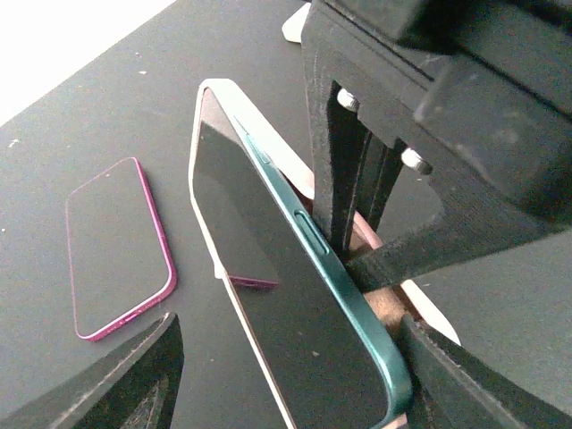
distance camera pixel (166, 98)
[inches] Approximately 14.2 in.
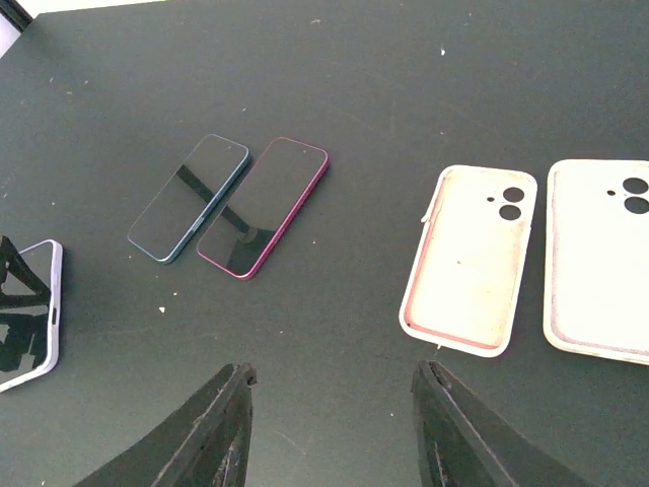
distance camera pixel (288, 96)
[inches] Approximately 17.7 in.
